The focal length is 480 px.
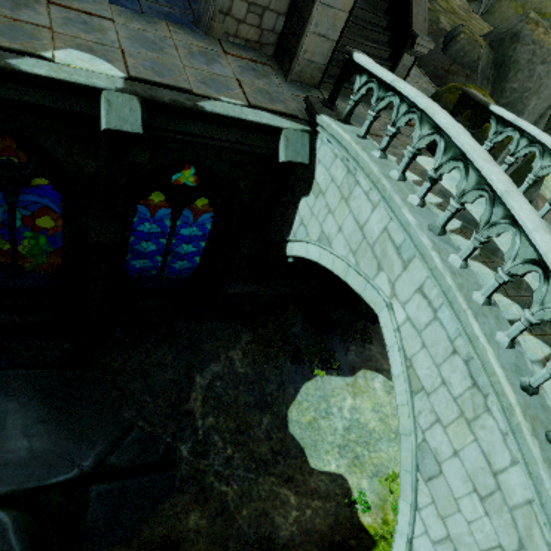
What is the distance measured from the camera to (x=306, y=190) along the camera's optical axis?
33.8 feet

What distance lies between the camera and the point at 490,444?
5804mm

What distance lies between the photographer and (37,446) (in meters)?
9.94

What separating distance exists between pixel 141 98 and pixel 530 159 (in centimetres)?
1593

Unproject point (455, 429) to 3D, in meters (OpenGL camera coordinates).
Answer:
(2.55, -2.21, -6.34)

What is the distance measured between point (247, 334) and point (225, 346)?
805mm

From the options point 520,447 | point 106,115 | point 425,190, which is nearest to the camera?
point 520,447

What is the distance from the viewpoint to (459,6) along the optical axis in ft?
62.7

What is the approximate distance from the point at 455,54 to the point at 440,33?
133 centimetres

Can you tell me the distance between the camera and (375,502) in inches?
432

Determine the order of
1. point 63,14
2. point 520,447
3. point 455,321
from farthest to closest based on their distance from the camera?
1. point 63,14
2. point 455,321
3. point 520,447

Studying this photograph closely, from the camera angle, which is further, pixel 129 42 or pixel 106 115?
pixel 129 42

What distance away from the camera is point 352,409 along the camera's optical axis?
13.1 meters

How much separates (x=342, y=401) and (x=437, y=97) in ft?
27.4

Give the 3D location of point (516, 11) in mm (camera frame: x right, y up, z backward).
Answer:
(12988, 13815, -27251)

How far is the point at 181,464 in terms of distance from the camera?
10.7m

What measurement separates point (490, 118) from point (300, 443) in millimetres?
8642

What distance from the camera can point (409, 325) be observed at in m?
7.30

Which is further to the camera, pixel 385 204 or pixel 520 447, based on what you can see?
pixel 385 204

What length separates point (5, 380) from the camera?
35.2 feet

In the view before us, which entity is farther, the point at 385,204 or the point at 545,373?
the point at 385,204

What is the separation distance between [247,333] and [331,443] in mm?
3784

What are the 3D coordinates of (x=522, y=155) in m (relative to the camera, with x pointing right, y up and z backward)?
(4.83, 2.26, -9.48)
